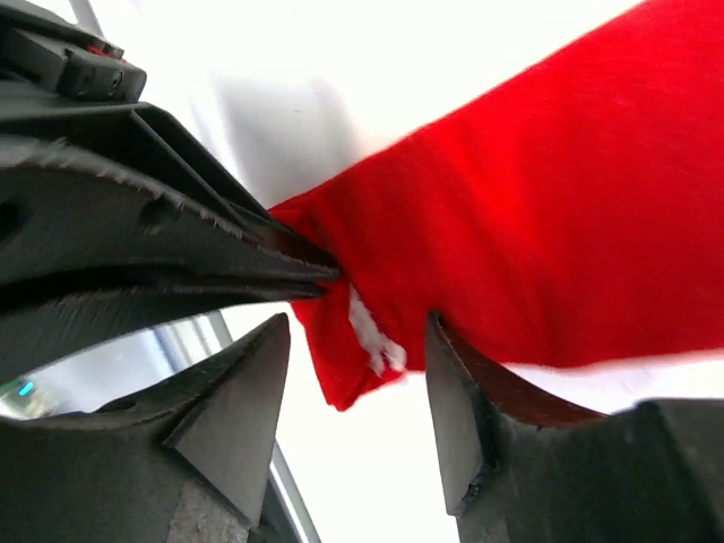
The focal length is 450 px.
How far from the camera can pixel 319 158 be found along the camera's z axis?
15.6cm

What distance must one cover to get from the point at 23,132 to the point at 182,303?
52 millimetres

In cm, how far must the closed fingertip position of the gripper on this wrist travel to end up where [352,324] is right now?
2.2

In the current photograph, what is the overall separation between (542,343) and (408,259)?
48 mm

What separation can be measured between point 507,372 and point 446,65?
81 millimetres

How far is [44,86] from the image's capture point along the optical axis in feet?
0.289

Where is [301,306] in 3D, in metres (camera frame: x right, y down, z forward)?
(-0.027, 0.014, 0.173)

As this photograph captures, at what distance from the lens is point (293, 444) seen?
264 mm

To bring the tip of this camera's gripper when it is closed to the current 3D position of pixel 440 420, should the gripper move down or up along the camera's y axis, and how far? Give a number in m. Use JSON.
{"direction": "down", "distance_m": 0.020}

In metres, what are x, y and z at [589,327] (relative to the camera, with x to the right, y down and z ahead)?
(0.061, 0.016, 0.124)

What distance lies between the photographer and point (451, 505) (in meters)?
0.099

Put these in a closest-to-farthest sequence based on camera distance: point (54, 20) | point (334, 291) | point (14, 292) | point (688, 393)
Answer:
point (14, 292) < point (54, 20) < point (688, 393) < point (334, 291)

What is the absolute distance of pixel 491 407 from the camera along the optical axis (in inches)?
2.91

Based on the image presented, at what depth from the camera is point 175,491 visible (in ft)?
0.216

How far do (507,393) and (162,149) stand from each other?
0.351 feet

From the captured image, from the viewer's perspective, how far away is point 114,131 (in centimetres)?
11.3

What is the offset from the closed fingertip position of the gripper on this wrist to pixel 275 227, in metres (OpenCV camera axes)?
(-0.027, -0.032, 0.001)

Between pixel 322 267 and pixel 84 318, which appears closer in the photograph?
pixel 84 318

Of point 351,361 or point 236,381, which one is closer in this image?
point 236,381

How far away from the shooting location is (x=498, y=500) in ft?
0.209

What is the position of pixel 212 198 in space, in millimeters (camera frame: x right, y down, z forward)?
(-46, -20, 128)

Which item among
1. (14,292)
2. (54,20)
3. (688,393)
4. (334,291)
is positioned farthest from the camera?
(334,291)

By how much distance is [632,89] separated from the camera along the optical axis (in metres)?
0.096

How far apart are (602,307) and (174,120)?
0.454 ft

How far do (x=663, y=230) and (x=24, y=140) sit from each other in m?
0.126

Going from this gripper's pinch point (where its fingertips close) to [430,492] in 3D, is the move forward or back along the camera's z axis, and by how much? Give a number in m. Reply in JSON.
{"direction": "forward", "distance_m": 0.059}

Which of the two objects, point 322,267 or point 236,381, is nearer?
point 236,381
